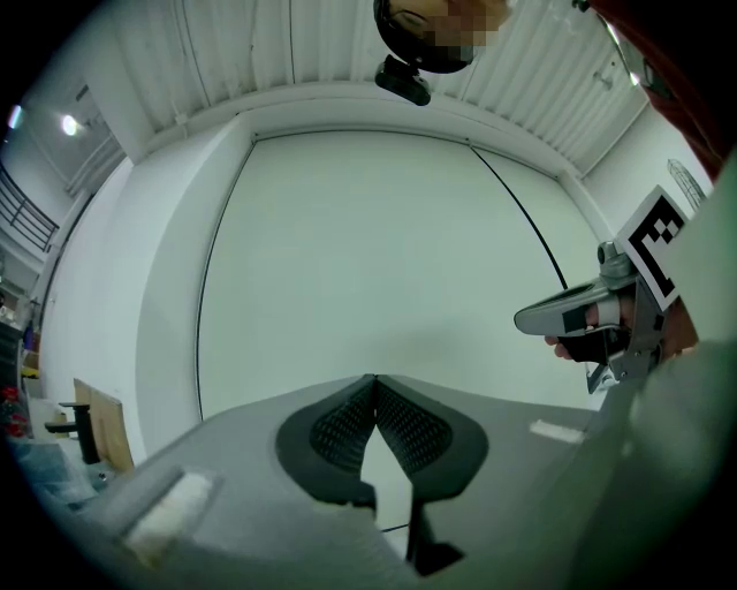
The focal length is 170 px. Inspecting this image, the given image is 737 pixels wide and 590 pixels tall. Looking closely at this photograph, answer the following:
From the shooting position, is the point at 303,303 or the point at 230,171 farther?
the point at 230,171

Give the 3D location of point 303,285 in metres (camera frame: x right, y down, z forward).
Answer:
(-0.211, -0.023, 0.530)

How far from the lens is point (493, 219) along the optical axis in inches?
29.73

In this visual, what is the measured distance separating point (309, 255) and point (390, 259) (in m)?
0.282

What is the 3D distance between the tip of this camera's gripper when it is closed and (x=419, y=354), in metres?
0.424

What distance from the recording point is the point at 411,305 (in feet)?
1.773

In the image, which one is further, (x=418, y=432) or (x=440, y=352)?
(x=440, y=352)

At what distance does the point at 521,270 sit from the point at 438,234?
0.445 m

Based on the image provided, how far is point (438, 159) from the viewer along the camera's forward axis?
91.2 centimetres

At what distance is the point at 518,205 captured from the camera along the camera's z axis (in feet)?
2.852

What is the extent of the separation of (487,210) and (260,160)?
130.5cm

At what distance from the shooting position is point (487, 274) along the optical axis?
62.0 centimetres

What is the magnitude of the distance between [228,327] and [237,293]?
0.117m

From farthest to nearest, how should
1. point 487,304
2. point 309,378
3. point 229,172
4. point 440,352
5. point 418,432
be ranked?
point 229,172 > point 487,304 > point 440,352 > point 309,378 > point 418,432

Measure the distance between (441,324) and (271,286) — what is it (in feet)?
1.841

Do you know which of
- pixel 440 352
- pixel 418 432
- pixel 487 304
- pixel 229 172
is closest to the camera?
pixel 418 432

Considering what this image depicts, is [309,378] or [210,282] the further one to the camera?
[210,282]

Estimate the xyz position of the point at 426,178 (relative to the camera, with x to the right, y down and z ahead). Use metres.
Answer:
(0.301, -0.610, 0.805)

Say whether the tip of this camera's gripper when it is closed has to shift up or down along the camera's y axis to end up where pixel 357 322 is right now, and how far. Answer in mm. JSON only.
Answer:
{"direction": "down", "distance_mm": 34}

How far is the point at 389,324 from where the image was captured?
0.512 m

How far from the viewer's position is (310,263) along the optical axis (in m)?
0.559

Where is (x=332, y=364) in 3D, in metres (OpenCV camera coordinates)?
(-0.105, 0.201, 0.456)

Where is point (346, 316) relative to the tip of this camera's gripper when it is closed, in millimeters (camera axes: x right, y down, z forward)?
(-79, 18, 399)

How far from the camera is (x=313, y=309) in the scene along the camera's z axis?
1.660 ft

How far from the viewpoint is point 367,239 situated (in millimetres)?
615

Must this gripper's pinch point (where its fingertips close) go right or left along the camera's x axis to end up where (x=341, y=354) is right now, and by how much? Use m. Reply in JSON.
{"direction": "left", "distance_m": 0.088}

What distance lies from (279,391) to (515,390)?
2.542ft
